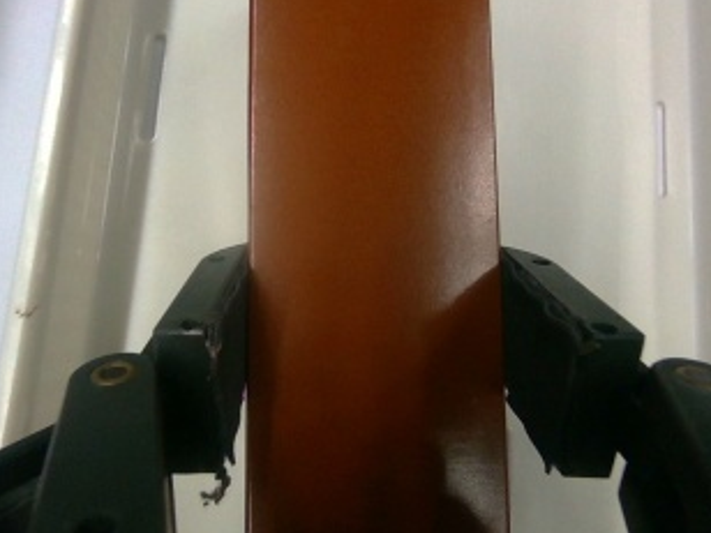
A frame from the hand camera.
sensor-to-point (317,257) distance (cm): 8
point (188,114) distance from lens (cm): 15
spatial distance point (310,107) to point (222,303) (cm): 4
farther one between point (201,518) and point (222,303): point (201,518)
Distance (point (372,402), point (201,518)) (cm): 8
